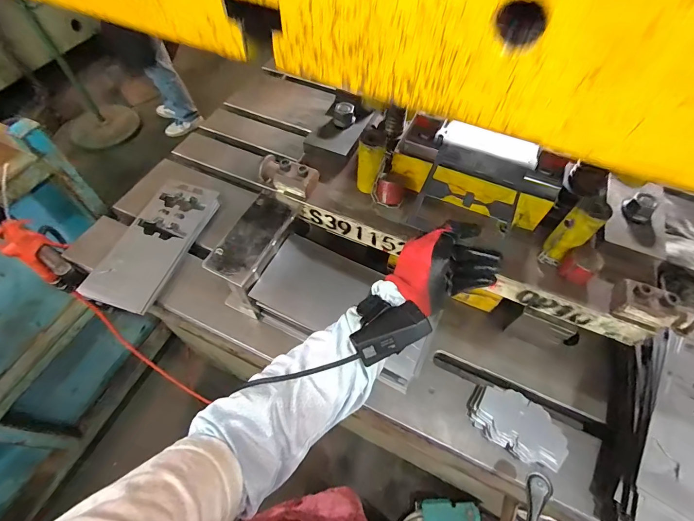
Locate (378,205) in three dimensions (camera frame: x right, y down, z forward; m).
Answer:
(0.051, -0.089, 0.569)

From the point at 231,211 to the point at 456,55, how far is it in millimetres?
627

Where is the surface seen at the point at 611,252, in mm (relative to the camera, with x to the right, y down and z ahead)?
(385, -12, 514)

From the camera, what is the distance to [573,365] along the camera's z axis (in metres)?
0.585

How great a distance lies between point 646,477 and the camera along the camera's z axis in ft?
1.404

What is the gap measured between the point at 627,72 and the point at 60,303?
127.9cm

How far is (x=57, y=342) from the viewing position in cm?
101.3

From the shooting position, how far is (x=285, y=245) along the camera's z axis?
588 mm

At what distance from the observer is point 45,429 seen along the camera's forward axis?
110.2 centimetres

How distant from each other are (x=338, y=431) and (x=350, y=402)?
1.007m

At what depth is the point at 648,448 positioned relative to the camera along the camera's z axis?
445mm

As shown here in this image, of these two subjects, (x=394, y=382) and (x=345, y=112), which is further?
(x=345, y=112)

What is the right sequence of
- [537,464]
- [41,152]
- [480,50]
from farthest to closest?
[41,152] > [537,464] > [480,50]

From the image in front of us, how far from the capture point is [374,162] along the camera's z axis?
51.6 cm

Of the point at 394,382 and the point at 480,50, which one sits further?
the point at 394,382

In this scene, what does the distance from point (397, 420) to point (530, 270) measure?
0.292 meters

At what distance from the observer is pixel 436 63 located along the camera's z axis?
18.9cm

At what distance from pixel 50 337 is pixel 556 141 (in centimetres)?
128.0

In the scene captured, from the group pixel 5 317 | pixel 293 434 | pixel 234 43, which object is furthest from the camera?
pixel 5 317

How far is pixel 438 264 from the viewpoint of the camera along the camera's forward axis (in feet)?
1.229

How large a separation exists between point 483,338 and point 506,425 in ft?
0.510

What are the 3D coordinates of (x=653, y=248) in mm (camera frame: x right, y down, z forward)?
(432, -17, 498)
